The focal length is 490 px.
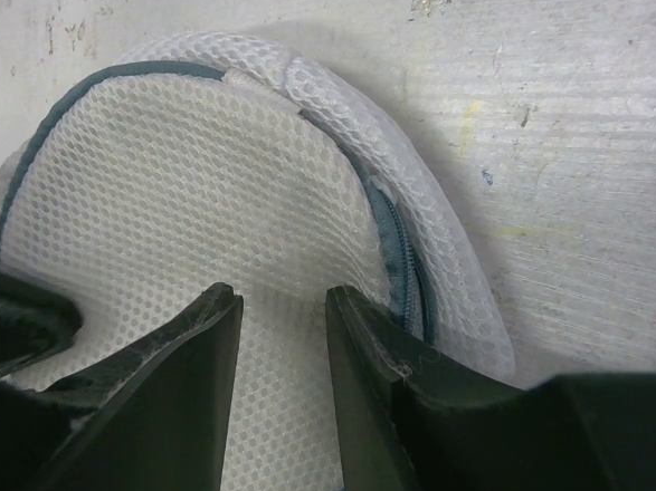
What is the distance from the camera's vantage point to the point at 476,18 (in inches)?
4.91

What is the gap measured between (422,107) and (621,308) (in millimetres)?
69

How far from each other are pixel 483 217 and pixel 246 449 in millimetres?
110

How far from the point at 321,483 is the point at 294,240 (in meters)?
0.078

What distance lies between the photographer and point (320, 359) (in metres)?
0.156

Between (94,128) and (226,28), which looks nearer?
(94,128)

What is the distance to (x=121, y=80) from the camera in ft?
0.466

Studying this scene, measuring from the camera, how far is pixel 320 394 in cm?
15.6

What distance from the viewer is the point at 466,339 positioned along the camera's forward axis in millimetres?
127

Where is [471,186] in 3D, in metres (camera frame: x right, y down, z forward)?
(0.037, -0.015, 0.129)

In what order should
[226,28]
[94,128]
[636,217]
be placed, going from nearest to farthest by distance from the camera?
1. [636,217]
2. [94,128]
3. [226,28]

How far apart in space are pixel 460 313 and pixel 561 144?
47mm

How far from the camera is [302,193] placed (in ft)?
0.450

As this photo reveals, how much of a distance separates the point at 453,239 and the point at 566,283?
2.7cm

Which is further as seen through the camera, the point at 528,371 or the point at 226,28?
the point at 226,28

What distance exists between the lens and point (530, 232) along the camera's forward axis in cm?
12.1

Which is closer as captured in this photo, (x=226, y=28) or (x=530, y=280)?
(x=530, y=280)

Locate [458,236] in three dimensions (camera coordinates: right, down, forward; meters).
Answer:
(0.033, -0.002, 0.126)

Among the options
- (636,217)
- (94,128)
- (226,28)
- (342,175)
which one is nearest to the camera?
(636,217)

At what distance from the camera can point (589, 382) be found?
3.5 cm

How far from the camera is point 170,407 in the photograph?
0.074 meters

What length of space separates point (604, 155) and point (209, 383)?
10.0 cm

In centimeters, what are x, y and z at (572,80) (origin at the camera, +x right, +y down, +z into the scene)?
(5.6, -3.8, 11.3)
